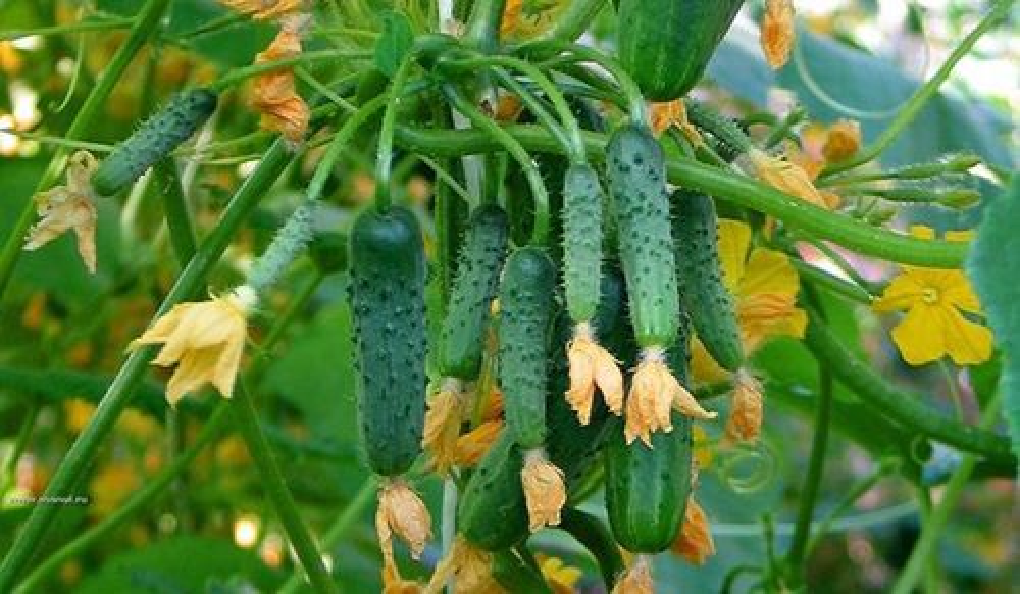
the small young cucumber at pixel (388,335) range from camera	100.1 cm
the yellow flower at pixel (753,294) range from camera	116.3 cm
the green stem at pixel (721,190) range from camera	100.0 cm
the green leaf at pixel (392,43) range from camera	101.7 cm
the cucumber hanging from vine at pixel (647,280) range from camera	96.5 cm
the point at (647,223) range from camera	97.1 cm
